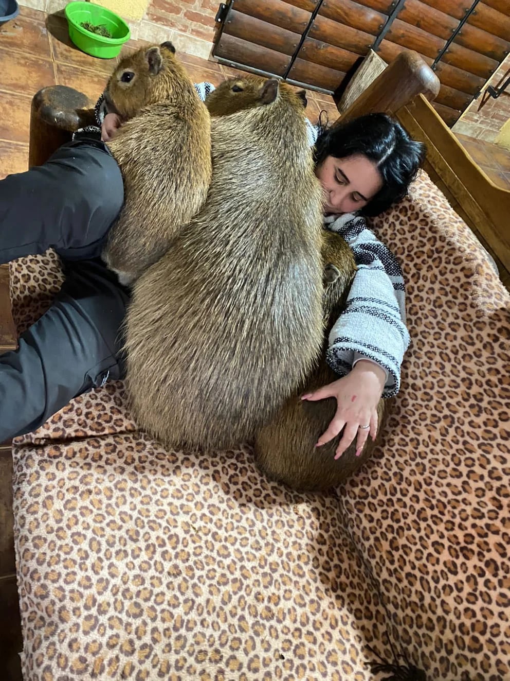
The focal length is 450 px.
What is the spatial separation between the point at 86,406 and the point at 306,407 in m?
0.55

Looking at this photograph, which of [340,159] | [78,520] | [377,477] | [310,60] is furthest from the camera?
[310,60]

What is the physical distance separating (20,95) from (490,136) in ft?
14.8

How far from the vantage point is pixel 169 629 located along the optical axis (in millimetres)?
895

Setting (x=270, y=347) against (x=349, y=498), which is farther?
(x=349, y=498)

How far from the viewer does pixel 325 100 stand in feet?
12.6

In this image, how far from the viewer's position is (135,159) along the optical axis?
1061 millimetres

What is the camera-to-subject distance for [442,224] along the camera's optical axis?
1312 millimetres

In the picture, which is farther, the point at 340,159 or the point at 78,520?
the point at 340,159

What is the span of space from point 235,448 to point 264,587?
1.11 feet

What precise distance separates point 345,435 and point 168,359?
46 centimetres

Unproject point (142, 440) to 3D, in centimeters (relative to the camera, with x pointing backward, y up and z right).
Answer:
(-112, -25, -28)

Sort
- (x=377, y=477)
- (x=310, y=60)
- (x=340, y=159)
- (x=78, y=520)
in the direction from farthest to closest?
(x=310, y=60) > (x=340, y=159) > (x=377, y=477) > (x=78, y=520)

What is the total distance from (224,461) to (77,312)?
528 mm

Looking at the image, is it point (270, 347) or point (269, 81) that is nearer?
point (270, 347)

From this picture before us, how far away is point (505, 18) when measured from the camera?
379cm

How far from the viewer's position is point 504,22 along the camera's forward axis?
3814 mm

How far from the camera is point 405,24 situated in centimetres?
367

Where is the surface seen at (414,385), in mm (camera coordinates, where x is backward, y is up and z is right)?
(-1227, -124, 435)

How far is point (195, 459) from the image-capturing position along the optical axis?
1.13 meters

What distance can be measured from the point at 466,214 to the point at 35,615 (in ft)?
4.93

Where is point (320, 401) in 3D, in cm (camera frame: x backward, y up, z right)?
(-113, -15, 16)

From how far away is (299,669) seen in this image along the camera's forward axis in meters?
0.93
